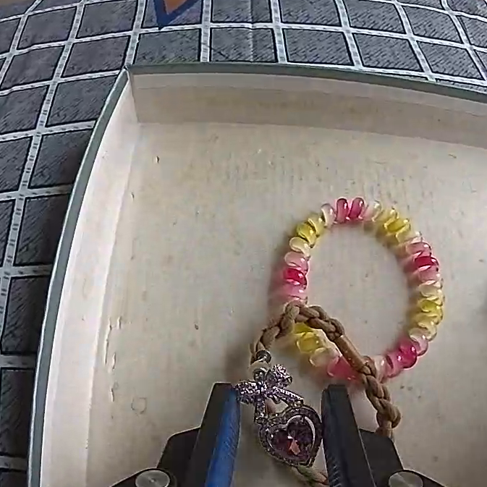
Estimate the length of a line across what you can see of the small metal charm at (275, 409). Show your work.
Real size ≈ 3.3 cm
Edge pixels: (252, 374), (311, 462)
Size in the image = √((311 − 252)² + (462 − 374)²) = 106 px
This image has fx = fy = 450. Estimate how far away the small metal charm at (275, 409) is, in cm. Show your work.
Depth = focal length × real size / size in the image = 450 × 3.3 / 106 = 14.0 cm
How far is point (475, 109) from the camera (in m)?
0.19
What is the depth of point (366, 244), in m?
0.17
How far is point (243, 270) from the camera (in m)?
0.17
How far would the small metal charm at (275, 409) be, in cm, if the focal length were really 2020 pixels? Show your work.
Depth = focal length × real size / size in the image = 2020 × 3.3 / 106 = 62.9 cm
